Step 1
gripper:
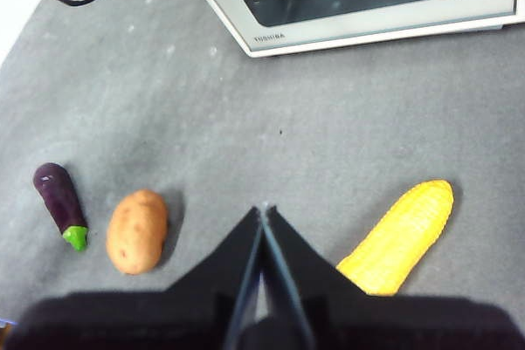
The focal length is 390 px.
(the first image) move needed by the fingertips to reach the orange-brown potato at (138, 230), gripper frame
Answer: left: 13.5 centimetres, down: 17.1 centimetres, forward: 24.2 centimetres
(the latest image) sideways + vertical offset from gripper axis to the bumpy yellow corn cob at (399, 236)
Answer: right: 10.4 centimetres, down: 10.9 centimetres
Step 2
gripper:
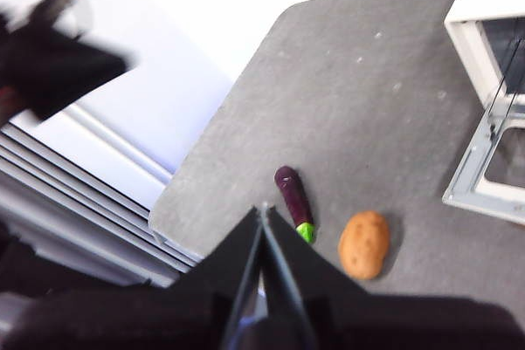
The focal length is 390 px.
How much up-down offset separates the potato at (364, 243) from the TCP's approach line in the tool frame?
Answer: down: 24.6 centimetres
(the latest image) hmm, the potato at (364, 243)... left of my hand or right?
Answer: right
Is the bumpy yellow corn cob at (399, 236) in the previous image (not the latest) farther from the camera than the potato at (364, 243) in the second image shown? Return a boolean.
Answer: false
